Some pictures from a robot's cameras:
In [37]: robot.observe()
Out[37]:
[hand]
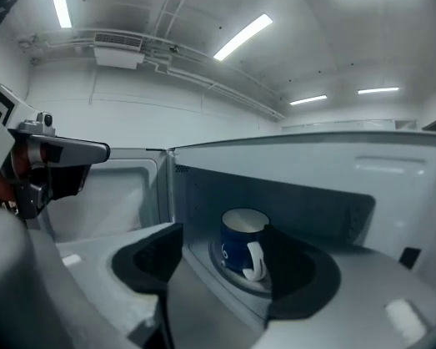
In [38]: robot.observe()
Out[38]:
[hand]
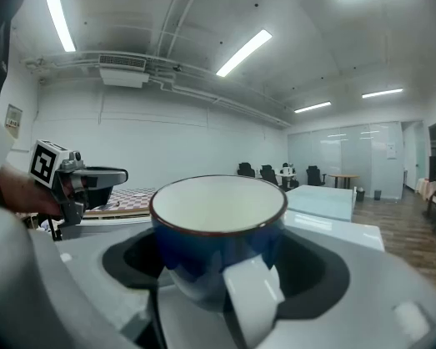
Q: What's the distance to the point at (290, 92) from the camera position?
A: Approximately 3.91 metres.
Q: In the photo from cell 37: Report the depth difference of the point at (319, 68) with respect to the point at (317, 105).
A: My estimate is -1.36 metres.
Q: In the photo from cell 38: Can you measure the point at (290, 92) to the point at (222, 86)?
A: I'd say 2.80 metres.
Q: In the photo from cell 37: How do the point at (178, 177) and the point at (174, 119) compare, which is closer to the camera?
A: The point at (178, 177) is closest.
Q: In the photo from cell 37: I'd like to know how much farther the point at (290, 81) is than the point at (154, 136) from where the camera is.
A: Around 0.92 metres deeper.
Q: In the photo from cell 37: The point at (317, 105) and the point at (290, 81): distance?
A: approx 1.52 metres
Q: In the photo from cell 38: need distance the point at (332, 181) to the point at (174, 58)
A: About 6.21 metres, straight-line.
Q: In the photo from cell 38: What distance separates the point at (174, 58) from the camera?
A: Maybe 2.35 metres.
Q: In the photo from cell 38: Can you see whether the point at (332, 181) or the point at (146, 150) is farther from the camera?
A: The point at (332, 181) sits farther back.
